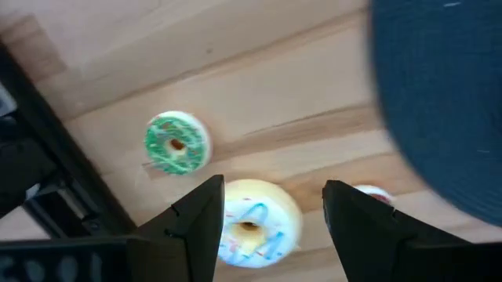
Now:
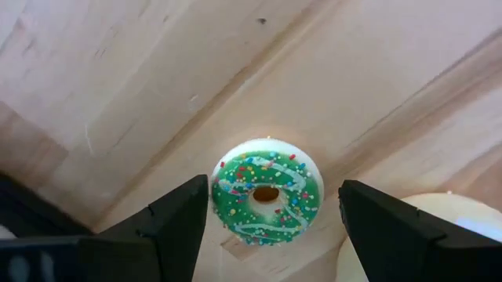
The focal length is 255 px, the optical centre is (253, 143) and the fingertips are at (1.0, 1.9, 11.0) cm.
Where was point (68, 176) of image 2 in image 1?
[61, 83]
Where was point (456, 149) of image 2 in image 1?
[293, 164]
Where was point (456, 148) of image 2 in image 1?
[293, 164]
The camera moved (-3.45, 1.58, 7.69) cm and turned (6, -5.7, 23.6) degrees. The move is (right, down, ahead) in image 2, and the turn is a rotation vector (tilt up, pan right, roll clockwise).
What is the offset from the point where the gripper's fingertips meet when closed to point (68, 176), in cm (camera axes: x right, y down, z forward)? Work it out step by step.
In image 1: (61, 83)
Lens distortion: small
Corrected for the turn = (61, 83) rotated by (-6, 5.7, -23.6) degrees = (96, 184)
Parallax in x = 96 - 68 = 28 px
Pixels from centre = 96 - 253 = -157 px
Depth = (focal length * move right - pixels from centre * move ahead) / parallax = (255 * (-3.45) - (-157) * 7.69) / 28 = (-879.75 - (-1207.33)) / 28 = 327.58 / 28 = 11.7 cm
Right of the camera: about -8.6 cm
Down from the camera: about 1.6 cm
From the fingertips = (right, down, depth) - fingertips = (-8.6, 1.6, 11.7) - (1.0, 1.9, 11.0) = (-9.6, -0.3, 0.7) cm
Between the fingers? no
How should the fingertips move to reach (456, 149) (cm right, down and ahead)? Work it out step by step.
In image 1: (293, 164)
Lens distortion: small
Corrected for the turn = (293, 164) rotated by (-6, 5.7, -23.6) degrees = (330, 167)
Parallax in x = 330 - 456 = -126 px
Pixels from centre = 330 - 253 = 77 px
Depth = (focal length * move right - pixels from centre * move ahead) / parallax = (255 * (-3.45) - 77 * 7.69) / (-126) = (-879.75 - 592.13) / (-126) = -1471.88 / (-126) = 11.7 cm
Right of the camera: about 9.5 cm
Down from the camera: about 0.3 cm
From the fingertips = (right, down, depth) - fingertips = (9.5, 0.3, 11.7) - (1.0, 1.9, 11.0) = (8.5, -1.6, 0.7) cm
Between the fingers? no
